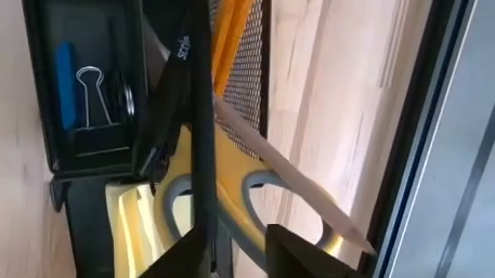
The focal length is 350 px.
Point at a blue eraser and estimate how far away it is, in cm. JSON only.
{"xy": [66, 50], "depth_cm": 21.1}
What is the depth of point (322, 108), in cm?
27.2
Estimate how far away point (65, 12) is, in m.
0.21
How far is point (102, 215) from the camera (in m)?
0.25
